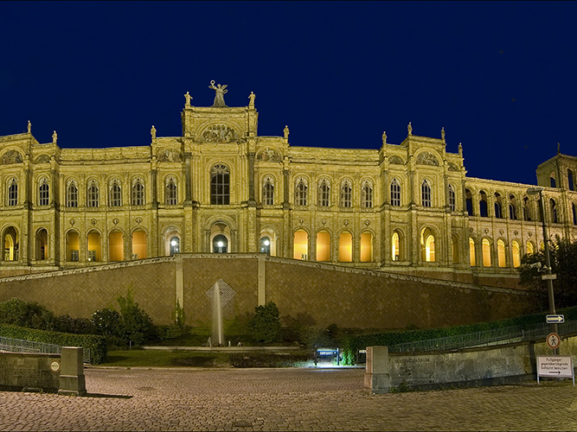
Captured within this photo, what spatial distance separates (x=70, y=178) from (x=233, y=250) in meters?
17.2

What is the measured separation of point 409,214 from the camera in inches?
2498

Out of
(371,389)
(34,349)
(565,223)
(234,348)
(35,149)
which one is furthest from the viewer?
(565,223)

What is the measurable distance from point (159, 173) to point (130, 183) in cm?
314

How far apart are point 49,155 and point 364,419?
51.0 meters

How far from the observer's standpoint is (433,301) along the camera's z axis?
4795cm

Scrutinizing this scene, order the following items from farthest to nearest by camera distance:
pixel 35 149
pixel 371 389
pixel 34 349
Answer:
pixel 35 149
pixel 34 349
pixel 371 389

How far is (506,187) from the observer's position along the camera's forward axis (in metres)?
73.6

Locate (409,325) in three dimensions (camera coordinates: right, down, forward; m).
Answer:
(8.35, 7.60, 47.21)

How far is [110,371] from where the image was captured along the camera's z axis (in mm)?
28604

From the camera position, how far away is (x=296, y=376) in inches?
1106

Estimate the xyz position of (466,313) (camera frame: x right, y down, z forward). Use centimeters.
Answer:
(1237, 680, 4785)

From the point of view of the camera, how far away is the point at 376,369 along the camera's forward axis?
20.4 m

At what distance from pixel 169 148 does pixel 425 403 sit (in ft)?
151

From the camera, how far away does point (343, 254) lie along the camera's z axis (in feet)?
213

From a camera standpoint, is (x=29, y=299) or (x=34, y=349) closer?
(x=34, y=349)

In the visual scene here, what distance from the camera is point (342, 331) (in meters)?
46.0

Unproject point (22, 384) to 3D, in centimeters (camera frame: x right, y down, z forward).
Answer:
(-807, 516, 1955)

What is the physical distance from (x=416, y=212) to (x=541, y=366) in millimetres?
40564

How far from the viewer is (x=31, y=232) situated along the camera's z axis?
5885 centimetres

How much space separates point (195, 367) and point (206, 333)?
12.5 meters

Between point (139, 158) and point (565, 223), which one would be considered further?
point (565, 223)
